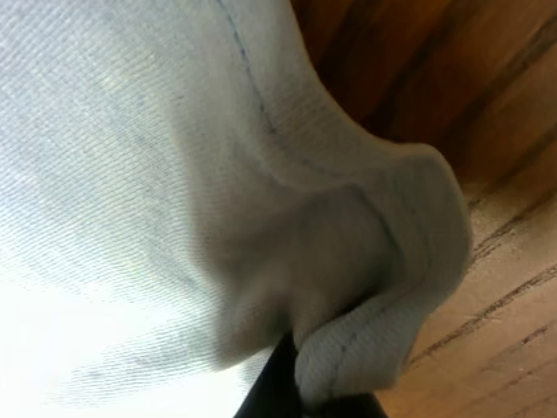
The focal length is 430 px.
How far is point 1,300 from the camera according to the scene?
0.351ft

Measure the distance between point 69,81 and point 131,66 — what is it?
11 millimetres

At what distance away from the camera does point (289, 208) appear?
77mm

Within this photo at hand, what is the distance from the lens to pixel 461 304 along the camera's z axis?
8.1 cm

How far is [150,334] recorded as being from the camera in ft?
0.340

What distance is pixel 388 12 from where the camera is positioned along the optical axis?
2.27 inches

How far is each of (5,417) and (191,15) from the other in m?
0.142

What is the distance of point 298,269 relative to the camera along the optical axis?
0.274 ft

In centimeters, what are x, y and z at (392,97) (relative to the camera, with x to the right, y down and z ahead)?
(1.7, -1.7, 6.4)

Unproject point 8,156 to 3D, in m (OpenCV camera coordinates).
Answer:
(-0.049, -0.010, 0.082)

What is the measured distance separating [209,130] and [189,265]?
30 mm

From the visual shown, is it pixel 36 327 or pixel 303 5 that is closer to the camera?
pixel 303 5

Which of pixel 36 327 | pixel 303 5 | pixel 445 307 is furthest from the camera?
pixel 36 327

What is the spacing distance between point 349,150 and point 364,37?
0.017 m

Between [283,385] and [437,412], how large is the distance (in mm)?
52

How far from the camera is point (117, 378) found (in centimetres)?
11.6

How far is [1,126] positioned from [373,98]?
0.212 ft

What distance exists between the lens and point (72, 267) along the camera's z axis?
0.096m

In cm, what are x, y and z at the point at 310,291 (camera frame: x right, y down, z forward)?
(0.6, 1.6, 8.4)

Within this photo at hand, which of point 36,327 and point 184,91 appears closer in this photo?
point 184,91

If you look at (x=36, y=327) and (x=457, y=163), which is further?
(x=36, y=327)

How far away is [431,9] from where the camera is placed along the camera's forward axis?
0.056m

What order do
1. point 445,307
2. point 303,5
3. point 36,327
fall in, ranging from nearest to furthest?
point 303,5 → point 445,307 → point 36,327
